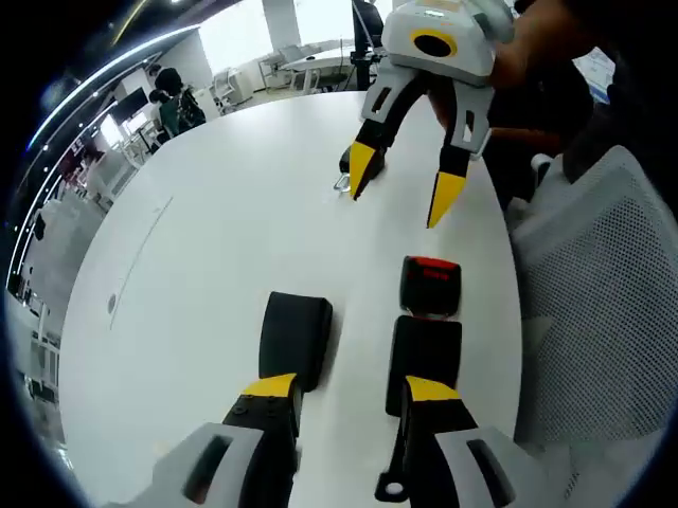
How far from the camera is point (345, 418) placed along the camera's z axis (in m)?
0.147

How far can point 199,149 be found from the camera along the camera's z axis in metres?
0.423

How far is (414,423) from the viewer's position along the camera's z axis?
69 millimetres

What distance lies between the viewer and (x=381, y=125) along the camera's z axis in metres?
0.145

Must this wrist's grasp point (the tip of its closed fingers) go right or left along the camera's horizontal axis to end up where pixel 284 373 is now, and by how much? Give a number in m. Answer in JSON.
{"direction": "left", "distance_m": 0.050}

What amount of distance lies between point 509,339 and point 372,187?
223mm

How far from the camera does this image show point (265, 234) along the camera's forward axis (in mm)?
241

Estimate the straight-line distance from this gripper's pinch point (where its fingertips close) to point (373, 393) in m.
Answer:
0.056

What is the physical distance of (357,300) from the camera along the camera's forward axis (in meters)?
0.193

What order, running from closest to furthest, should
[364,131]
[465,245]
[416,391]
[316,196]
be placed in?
[416,391], [364,131], [465,245], [316,196]

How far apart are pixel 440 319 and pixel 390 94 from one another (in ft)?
0.617

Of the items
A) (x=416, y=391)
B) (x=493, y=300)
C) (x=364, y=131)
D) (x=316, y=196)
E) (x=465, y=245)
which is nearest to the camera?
(x=416, y=391)

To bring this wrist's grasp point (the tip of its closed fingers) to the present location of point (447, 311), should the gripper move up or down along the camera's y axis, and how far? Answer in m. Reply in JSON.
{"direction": "up", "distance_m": 0.026}

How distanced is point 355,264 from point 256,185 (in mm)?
198

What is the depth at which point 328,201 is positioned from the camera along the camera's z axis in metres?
0.254

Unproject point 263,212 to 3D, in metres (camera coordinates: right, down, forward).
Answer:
(-0.107, -0.072, 0.260)

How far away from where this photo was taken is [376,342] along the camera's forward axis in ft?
0.571

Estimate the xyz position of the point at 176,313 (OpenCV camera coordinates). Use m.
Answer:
(-0.205, 0.052, 0.205)

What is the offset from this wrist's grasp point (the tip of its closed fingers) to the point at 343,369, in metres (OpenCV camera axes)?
(-0.008, 0.021, 0.051)

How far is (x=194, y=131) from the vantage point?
54.4 cm

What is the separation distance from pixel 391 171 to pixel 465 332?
21.4 cm

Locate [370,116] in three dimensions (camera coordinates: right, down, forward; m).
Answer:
(0.017, -0.120, 0.145)

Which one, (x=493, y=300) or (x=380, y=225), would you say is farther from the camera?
(x=380, y=225)

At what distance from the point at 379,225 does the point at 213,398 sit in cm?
24.3

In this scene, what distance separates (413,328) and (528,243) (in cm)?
17.5

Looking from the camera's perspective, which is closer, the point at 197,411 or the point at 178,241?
the point at 197,411
